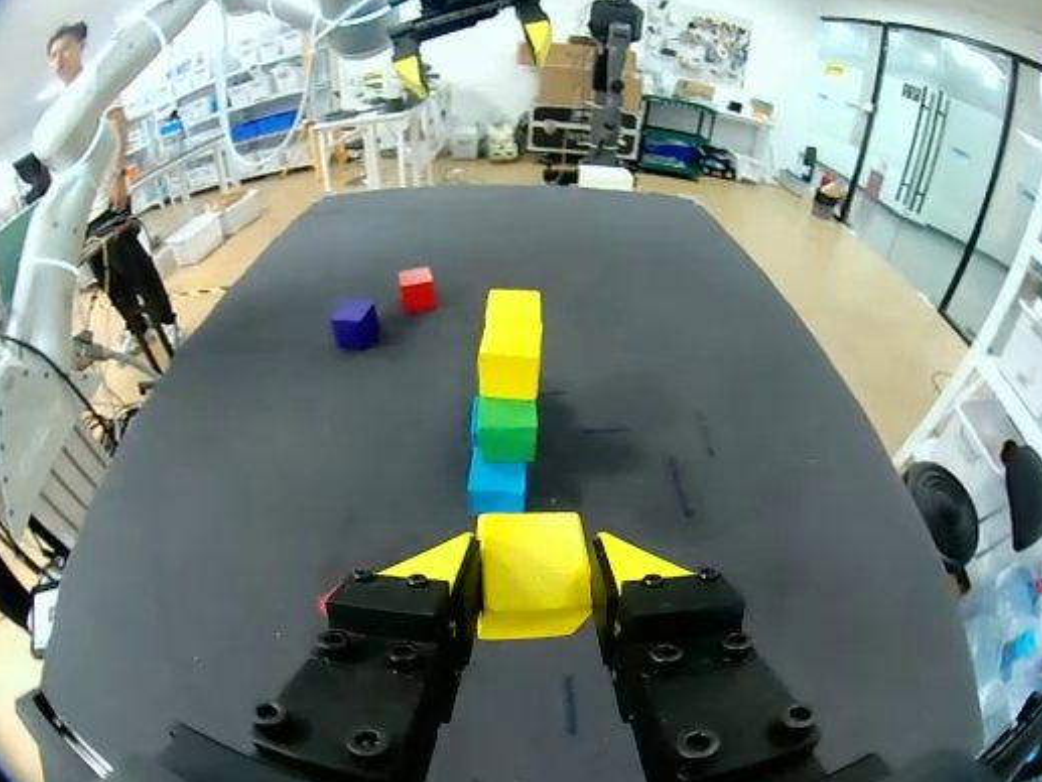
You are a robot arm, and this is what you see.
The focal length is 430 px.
After applying np.flipud to the image, which would appear lower, the blue cube at (494, 484) or the yellow cube at (508, 347)? the yellow cube
Suppose a depth sensor's output is colored so far things are bright and near things are dark. Which of the yellow cube at (508, 347) or the red cube at (420, 279) shows up darker? the yellow cube
Would the purple cube at (357, 327) take up more of the picture if it were relocated to the yellow cube at (508, 347)'s position? yes
After applying np.flipud to the image, which would appear lower, the blue cube at (494, 484) or the red cube at (420, 279)? the red cube
